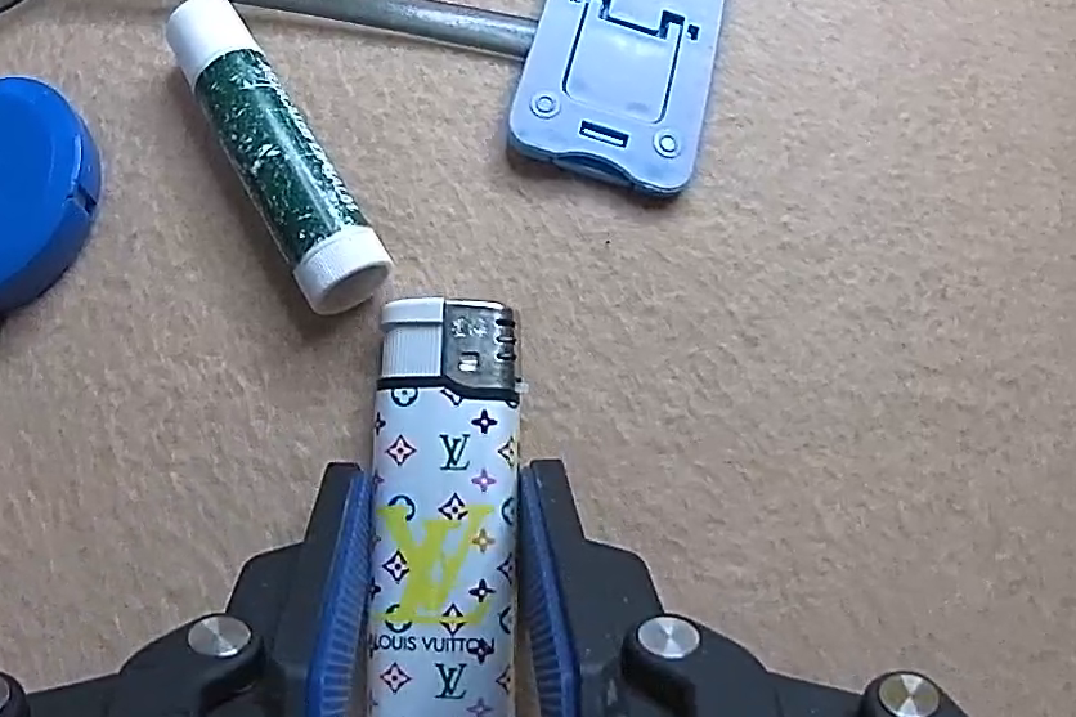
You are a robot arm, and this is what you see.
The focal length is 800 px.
- If a banner gradually covered the image from the bottom up, which of the green-and-white tube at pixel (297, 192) or the patterned lighter would be hidden first?
- the patterned lighter
- After spinning the image a half circle, would the green-and-white tube lie left or right of centre?
- right
